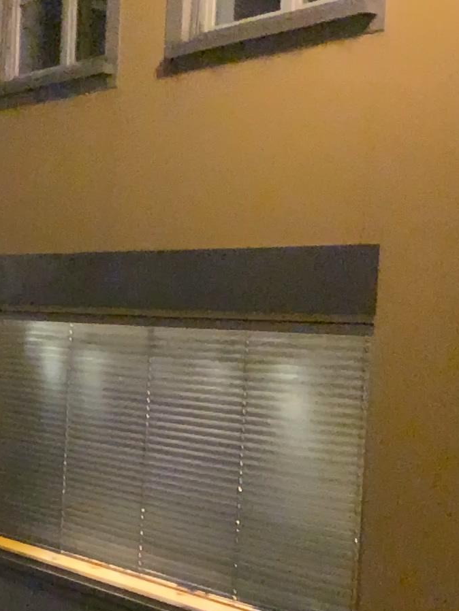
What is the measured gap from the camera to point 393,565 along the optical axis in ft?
13.9

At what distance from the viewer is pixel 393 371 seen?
170 inches

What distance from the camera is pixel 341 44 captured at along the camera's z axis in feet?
15.2

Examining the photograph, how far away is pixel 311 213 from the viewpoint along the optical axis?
15.3ft

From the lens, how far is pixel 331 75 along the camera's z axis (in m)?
4.65
